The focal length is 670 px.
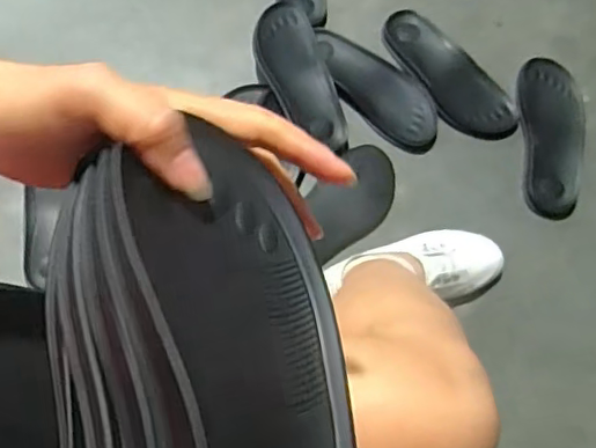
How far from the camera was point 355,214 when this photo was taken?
88.8 centimetres

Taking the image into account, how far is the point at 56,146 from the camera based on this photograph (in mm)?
270

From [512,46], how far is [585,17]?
0.14 m

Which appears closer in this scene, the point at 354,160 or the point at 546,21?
the point at 354,160

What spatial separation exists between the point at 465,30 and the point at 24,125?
824 millimetres

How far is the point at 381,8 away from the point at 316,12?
0.317 feet

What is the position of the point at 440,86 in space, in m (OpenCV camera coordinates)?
(0.200, -0.194, 0.942)

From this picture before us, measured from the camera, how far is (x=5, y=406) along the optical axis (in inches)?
14.80

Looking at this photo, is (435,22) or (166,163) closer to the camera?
(166,163)

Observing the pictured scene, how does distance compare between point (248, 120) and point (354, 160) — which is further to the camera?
point (354, 160)

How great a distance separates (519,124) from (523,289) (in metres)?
0.23

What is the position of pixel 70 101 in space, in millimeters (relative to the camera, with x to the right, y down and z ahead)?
(-84, -45, 244)

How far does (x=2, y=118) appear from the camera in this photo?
262 millimetres

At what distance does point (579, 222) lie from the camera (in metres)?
0.92

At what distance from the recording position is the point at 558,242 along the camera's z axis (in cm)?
90.6

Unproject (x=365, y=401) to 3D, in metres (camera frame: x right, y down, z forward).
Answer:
(0.039, 0.103, 0.388)

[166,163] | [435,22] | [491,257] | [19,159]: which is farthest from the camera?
[435,22]

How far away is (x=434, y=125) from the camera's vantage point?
36.62 inches

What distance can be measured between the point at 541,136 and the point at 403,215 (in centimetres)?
22.3

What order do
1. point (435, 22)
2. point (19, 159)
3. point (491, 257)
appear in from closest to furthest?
point (19, 159), point (491, 257), point (435, 22)

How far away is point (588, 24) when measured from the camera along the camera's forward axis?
100.9 centimetres

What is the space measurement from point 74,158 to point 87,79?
46 millimetres

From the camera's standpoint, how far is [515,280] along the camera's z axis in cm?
88.2
